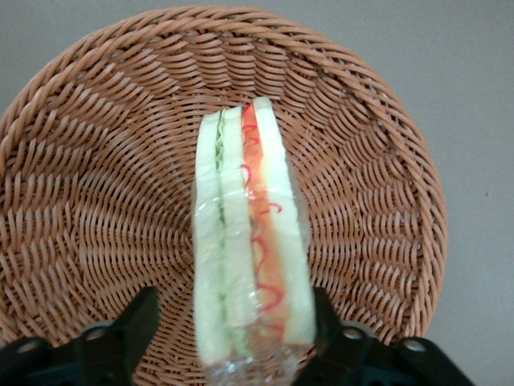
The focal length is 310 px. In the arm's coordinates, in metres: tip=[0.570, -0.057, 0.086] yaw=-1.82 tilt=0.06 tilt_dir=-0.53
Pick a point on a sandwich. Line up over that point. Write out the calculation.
Sandwich: pixel (251, 265)
Spot straight below the gripper: (236, 297)
Gap right in the image ≈ 0.009 m
Gap up in the image ≈ 0.027 m
Image right, in the arm's axes = (cos(yaw), sin(yaw)) = (cos(-1.82), sin(-1.82)) = (-0.247, -0.969)
Image up, in the arm's axes = (-sin(yaw), cos(yaw)) = (0.969, -0.247)
Move = gap right · image right + gap up · image up = 0.009 · (-0.247, -0.969) + 0.027 · (0.969, -0.247) = (0.024, -0.015) m
New position = tip + move = (0.570, -0.057) + (0.024, -0.015) = (0.594, -0.072) m
Distance to move = √(0.024² + (-0.015)²) = 0.028 m
Already lined up (within 0.02 m)? 0.028 ≥ 0.02, so no
